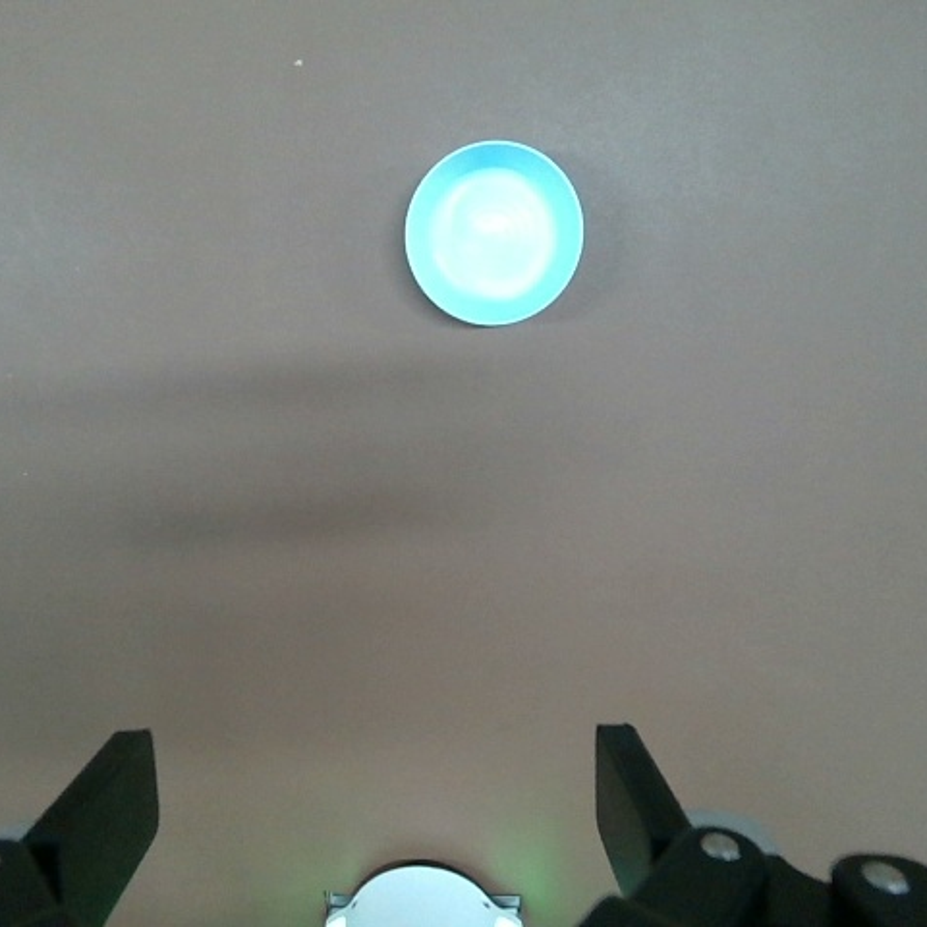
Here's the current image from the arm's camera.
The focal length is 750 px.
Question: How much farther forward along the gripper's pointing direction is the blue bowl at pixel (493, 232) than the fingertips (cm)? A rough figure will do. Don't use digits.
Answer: forty centimetres

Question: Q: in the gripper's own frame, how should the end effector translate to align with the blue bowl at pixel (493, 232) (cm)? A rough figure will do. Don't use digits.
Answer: right six centimetres; up eighteen centimetres

